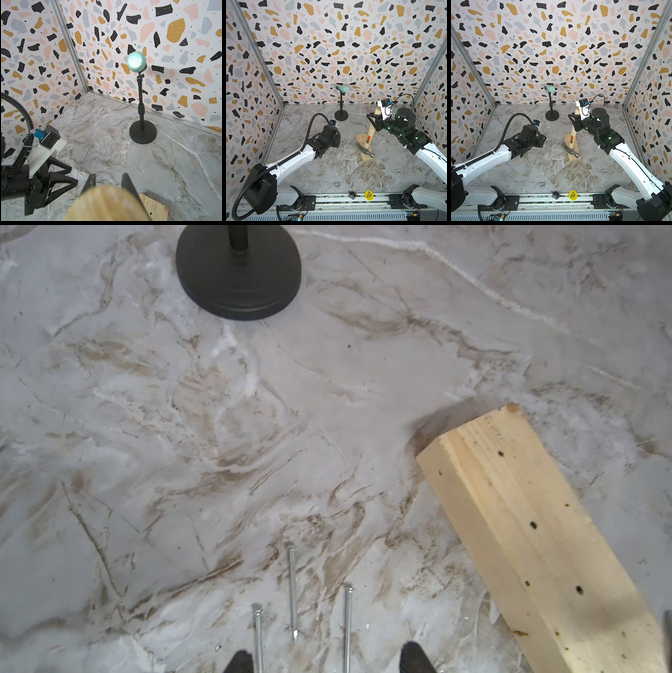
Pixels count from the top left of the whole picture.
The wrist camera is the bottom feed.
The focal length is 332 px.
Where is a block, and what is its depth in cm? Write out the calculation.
Location: (538, 560)
Edges: (495, 602), (602, 536)
Size in the image = sqrt((602 - 495)^2 + (602 - 536)^2) = 126 px
Real size ≈ 8.6 cm
Depth = focal length * real size / size in the image = 332 * 8.6 / 126 = 22.7 cm
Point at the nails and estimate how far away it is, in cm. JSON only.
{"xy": [293, 590], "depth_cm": 23.1}
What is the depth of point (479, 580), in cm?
25.4
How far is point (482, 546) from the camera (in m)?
0.239
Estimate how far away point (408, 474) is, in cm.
27.2
